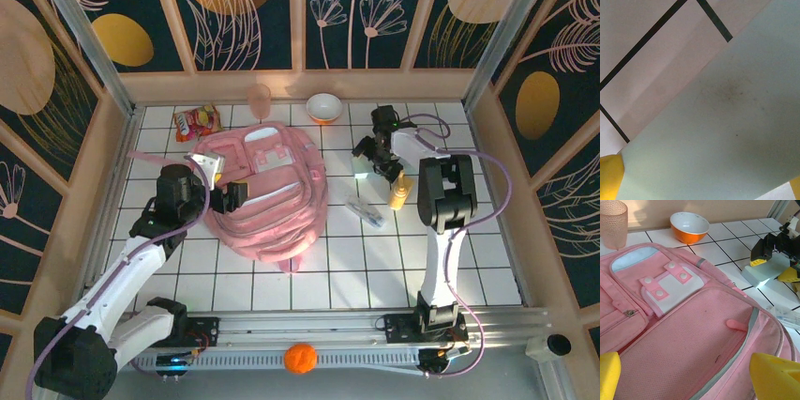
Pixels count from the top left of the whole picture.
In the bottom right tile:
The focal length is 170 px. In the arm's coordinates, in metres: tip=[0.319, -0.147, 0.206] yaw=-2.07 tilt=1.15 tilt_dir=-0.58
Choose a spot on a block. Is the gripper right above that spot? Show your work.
Block: at (762, 273)
Going straight down, the gripper lands at: (664, 394)
Gap right in the image ≈ 0.246 m
Gap up in the image ≈ 0.306 m
Image right, in the arm's axes = (cos(yaw), sin(yaw)) = (cos(-2.07), sin(-2.07)) = (-0.479, -0.878)
Image up, in the arm's axes = (-sin(yaw), cos(yaw)) = (0.878, -0.479)
Move = gap right × image right + gap up × image up = 0.246 × (-0.479, -0.878) + 0.306 × (0.878, -0.479) = (0.151, -0.363) m
New position = tip + move = (0.319, -0.147) + (0.151, -0.363) = (0.470, -0.510) m
Distance to move = √(0.151² + (-0.363)²) = 0.393 m
Lined up (within 0.02 m)? 0.393 ≥ 0.02, so no
